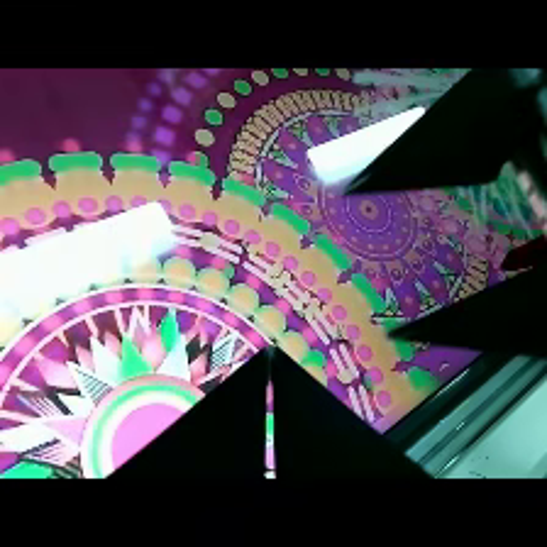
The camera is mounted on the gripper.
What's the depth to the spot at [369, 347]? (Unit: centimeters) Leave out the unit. 61.7
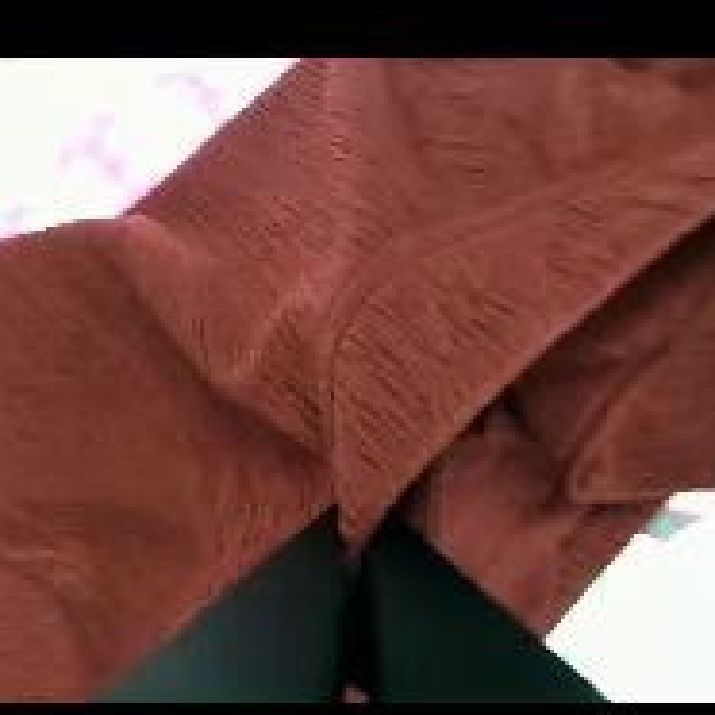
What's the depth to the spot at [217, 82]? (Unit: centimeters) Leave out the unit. 32.6
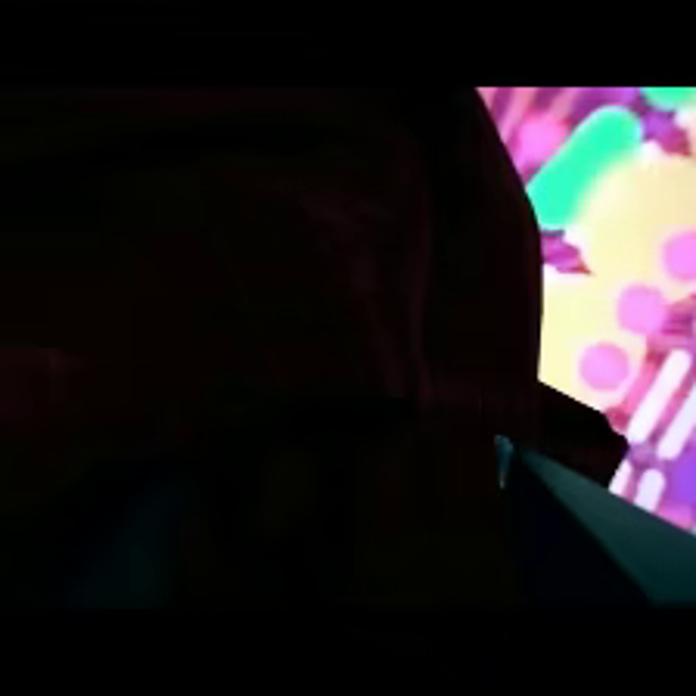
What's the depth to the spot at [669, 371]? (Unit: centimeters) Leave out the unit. 27.2
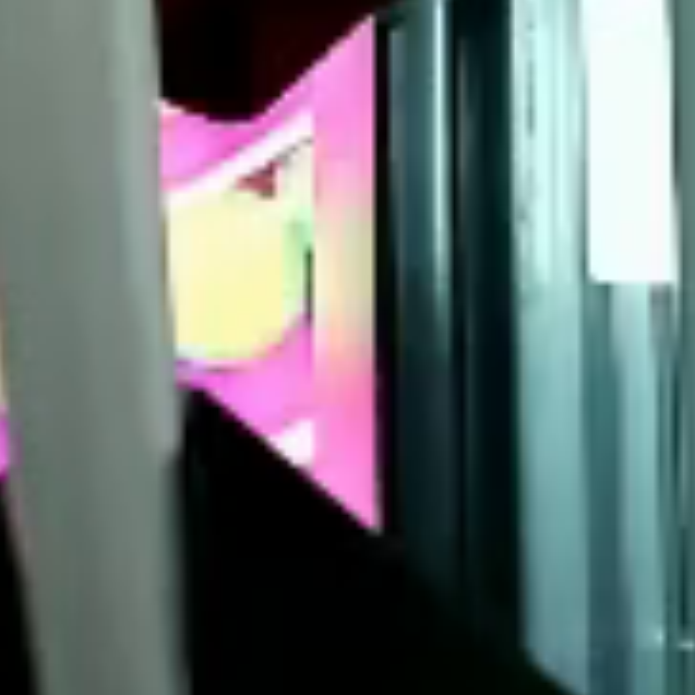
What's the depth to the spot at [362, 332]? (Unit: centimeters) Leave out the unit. 37.9
